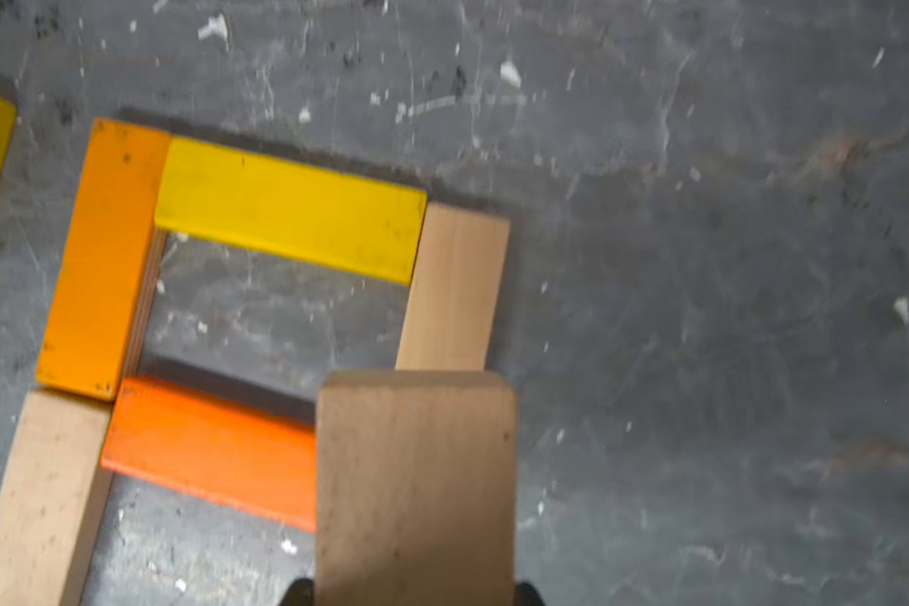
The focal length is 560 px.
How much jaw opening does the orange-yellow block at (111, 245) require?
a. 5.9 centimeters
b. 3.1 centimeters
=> b
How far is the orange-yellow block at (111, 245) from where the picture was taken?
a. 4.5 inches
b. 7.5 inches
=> b
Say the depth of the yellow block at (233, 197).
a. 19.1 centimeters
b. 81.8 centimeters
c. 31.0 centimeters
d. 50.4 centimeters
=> a
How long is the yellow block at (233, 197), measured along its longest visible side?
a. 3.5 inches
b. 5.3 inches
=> a
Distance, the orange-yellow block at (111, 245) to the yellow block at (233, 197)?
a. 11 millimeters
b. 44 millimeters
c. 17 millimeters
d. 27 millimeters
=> b
